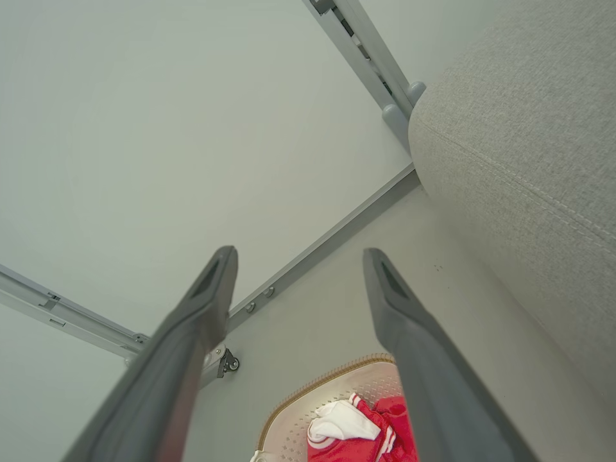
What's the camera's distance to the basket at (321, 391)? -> 48 centimetres
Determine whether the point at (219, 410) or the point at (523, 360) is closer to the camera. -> the point at (523, 360)
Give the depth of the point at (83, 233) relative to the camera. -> 73 centimetres
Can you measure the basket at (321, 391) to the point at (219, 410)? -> 49 centimetres
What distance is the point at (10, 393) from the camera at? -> 57 centimetres
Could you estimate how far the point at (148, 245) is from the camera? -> 78 centimetres
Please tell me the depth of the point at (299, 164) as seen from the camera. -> 73 centimetres
